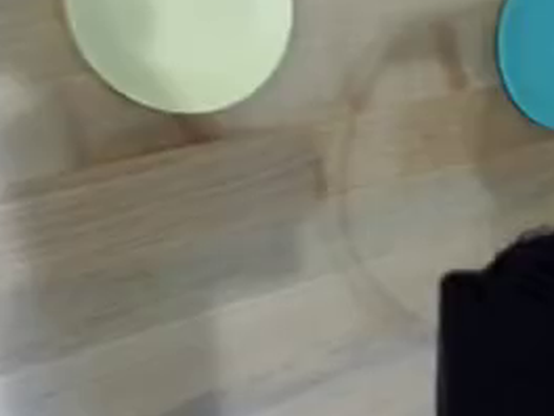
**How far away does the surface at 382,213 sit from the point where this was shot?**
The camera is 46.8 cm from the surface at 382,213.

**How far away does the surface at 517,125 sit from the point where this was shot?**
The camera is 49.5 cm from the surface at 517,125.

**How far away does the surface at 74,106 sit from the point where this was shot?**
The camera is 40.5 cm from the surface at 74,106.

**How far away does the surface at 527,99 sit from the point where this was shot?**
The camera is 48.9 cm from the surface at 527,99.

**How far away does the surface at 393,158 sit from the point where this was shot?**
The camera is 46.7 cm from the surface at 393,158.

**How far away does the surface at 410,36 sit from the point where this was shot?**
The camera is 46.2 cm from the surface at 410,36.

